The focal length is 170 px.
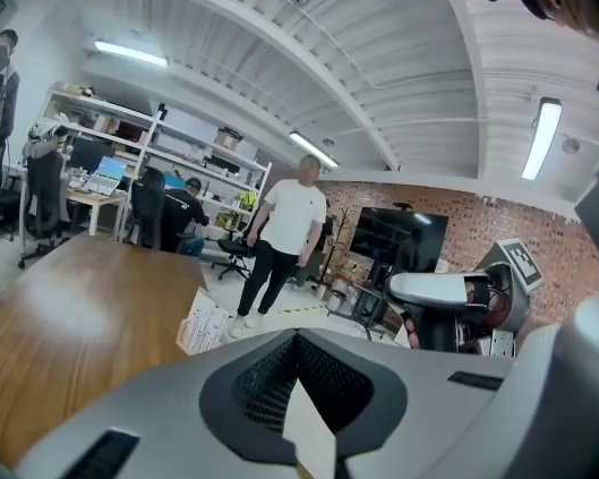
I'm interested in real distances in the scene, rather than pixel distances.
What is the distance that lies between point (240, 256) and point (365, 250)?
1.841m

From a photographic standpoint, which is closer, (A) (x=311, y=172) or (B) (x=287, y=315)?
(A) (x=311, y=172)

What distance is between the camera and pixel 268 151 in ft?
11.848

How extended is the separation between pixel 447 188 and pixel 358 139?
5.853 feet

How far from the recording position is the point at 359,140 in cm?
286.4

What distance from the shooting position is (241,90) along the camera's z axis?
2204 millimetres

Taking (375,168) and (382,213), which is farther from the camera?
(375,168)

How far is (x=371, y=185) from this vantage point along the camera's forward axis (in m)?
3.363

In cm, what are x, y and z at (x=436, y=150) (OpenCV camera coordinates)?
(218.7, -143.2, 212.6)

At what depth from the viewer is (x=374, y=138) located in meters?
2.291

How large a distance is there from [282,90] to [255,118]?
90.6 centimetres

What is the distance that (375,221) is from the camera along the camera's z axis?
7.555ft

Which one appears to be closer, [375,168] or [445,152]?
[445,152]

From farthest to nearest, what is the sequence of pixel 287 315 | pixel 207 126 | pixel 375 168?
1. pixel 207 126
2. pixel 375 168
3. pixel 287 315

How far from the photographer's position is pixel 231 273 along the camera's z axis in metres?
2.563

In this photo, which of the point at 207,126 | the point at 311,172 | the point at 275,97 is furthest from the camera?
the point at 207,126

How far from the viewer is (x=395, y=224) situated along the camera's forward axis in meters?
2.032

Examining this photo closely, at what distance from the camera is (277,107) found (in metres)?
2.536

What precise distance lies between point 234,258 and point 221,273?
410 mm

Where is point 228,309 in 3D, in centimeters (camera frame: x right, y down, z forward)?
(-74.9, 74.0, 164.5)

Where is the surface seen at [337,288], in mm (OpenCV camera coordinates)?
(674, 854, 2893)

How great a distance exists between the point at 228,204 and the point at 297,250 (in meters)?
1.877

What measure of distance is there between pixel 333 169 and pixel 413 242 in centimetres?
313.7
